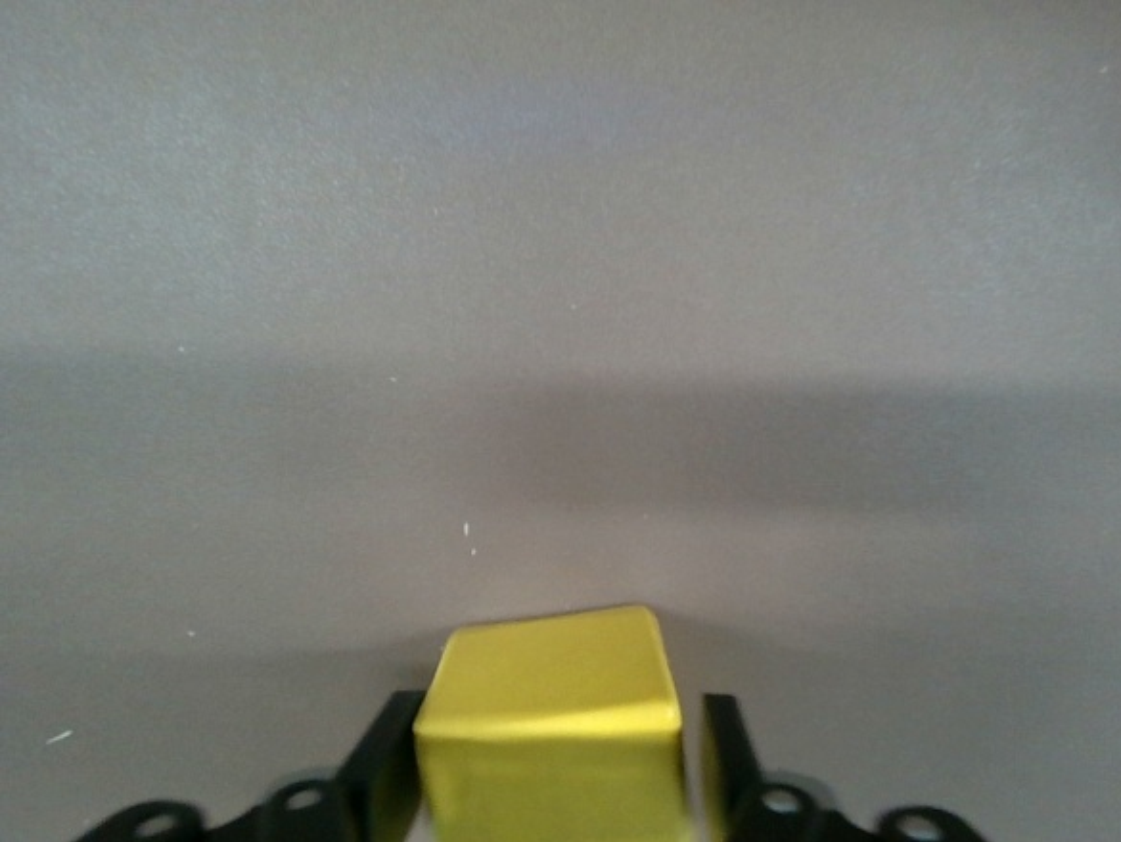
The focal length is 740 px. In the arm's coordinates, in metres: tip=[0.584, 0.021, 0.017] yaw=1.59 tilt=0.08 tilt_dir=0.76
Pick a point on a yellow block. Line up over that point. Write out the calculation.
Yellow block: at (552, 737)
Spot straight below the gripper: (569, 733)
Error right in the picture ≈ -0.003 m
Error up in the picture ≈ 0.013 m
Picture right, in the arm's axes = (cos(yaw), sin(yaw)) = (cos(1.59), sin(1.59)) = (-0.019, 1.000)
Picture up, in the arm's axes = (-sin(yaw), cos(yaw)) = (-1.000, -0.019)
Move = error right · picture right + error up · picture up = -0.003 · (-0.019, 1.000) + 0.013 · (-1.000, -0.019) = (-0.013, -0.003) m
Goal = tip + move = (0.584, 0.021) + (-0.013, -0.003) = (0.571, 0.018) m
Distance to move = √((-0.013)² + (-0.003)²) = 0.013 m
Lined up before the move (within 0.02 m)? 0.013 < 0.02, so yes
